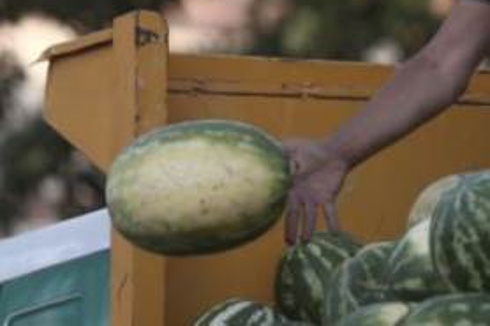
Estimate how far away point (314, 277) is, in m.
10.62
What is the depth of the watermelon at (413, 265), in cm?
928.4
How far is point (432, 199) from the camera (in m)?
10.64
